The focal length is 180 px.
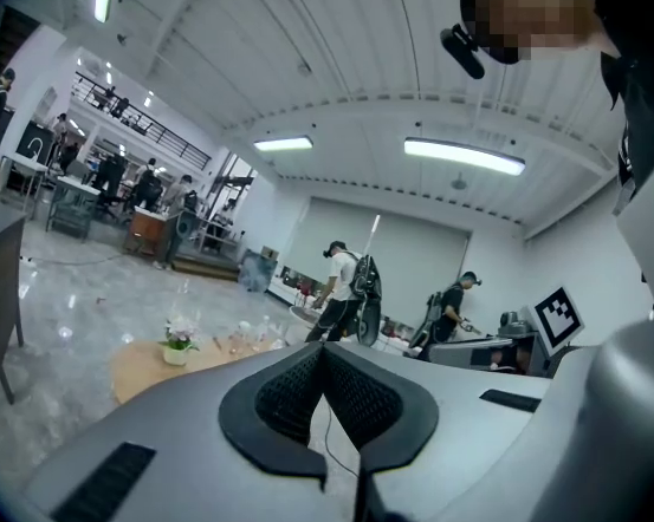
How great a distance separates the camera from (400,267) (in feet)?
10.47

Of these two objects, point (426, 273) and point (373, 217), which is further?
point (373, 217)

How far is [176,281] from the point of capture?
2.23 m

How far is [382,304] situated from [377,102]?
3.04 m

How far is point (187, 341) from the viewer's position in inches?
23.09

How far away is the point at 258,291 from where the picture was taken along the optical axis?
147.82 inches

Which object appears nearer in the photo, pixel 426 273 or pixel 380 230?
pixel 426 273

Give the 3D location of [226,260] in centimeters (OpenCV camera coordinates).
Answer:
(-248.0, -0.3, 405.1)

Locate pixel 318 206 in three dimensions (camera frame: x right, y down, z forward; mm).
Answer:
(-191, -1310, 4128)

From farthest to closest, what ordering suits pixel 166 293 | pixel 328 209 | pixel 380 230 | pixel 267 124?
pixel 328 209 → pixel 380 230 → pixel 267 124 → pixel 166 293

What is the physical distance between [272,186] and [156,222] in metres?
3.10

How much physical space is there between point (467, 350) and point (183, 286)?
3.11 m

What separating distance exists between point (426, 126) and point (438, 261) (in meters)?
2.21

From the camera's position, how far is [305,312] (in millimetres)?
2324

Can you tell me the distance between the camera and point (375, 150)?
230.2cm

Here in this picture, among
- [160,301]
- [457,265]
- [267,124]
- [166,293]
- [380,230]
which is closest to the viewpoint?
[160,301]

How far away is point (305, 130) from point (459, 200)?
2.73 meters

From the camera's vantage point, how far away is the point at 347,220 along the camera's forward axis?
3.80 m

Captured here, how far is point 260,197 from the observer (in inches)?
185.44

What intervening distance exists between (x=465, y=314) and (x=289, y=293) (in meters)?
3.35

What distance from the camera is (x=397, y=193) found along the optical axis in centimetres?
320.0

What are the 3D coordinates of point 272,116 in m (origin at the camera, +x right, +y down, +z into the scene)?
(-0.799, -2.180, 2.159)

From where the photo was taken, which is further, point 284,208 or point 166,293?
point 284,208
